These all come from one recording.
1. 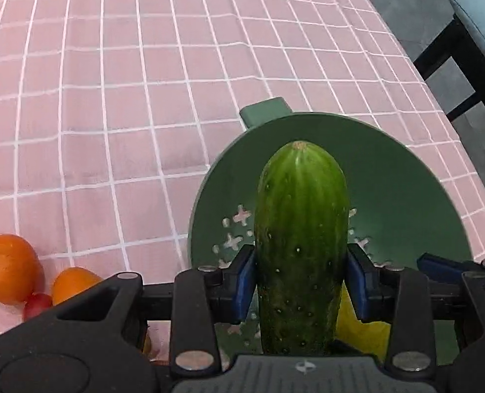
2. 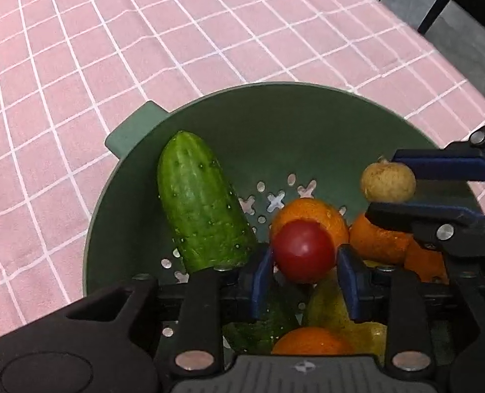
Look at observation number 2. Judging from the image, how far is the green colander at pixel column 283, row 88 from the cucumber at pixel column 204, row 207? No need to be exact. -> about 8 cm
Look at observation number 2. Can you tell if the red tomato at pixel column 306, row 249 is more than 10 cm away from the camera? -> yep
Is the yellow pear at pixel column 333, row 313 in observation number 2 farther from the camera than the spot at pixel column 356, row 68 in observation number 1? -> nope
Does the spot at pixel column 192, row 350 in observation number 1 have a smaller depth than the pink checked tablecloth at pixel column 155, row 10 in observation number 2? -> yep
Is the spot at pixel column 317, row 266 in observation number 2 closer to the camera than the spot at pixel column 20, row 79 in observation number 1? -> yep
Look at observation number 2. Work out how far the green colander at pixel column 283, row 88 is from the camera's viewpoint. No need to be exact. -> about 19 cm
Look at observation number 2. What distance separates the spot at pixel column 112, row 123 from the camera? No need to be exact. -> about 27 cm
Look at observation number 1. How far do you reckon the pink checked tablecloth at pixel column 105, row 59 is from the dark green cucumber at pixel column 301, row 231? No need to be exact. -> about 28 cm
